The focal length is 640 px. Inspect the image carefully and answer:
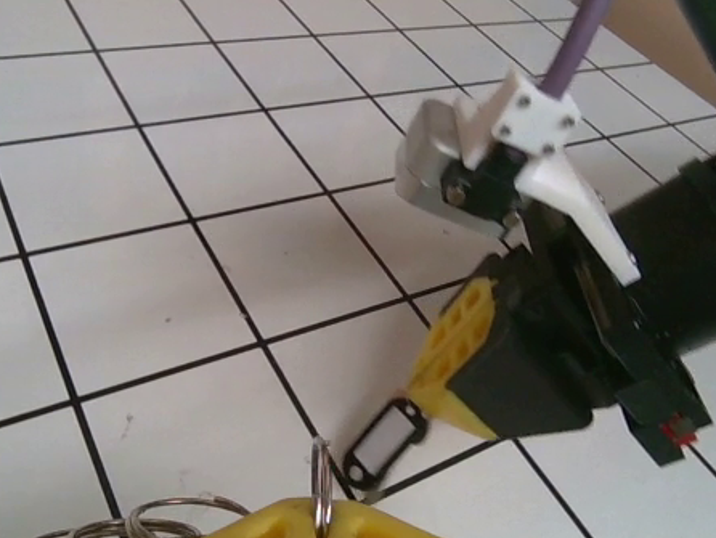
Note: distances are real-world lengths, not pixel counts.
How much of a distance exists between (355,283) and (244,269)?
0.223ft

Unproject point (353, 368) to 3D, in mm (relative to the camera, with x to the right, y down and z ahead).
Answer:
(-3, 54, 344)

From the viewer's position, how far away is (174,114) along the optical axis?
1.501 feet

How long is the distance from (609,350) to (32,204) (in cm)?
32.2

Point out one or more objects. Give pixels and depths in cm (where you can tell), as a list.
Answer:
- keyring (320,469)
- desk (117,154): 41.3 cm

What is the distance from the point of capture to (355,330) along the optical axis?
0.364 meters

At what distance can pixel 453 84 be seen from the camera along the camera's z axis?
0.598 m

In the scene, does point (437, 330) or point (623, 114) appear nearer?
point (437, 330)

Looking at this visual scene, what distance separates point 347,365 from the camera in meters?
0.344

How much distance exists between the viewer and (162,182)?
1.331 feet

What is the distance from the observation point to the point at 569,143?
57.5cm

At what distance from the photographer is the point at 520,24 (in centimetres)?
73.2

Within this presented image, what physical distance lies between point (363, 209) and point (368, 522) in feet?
1.199

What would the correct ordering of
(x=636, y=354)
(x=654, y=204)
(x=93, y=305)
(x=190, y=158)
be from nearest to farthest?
1. (x=636, y=354)
2. (x=654, y=204)
3. (x=93, y=305)
4. (x=190, y=158)

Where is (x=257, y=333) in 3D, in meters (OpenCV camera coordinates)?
(-0.055, 0.035, 0.343)

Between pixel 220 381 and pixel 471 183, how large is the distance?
0.180 meters

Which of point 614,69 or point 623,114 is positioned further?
point 614,69

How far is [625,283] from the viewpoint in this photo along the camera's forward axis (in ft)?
0.692
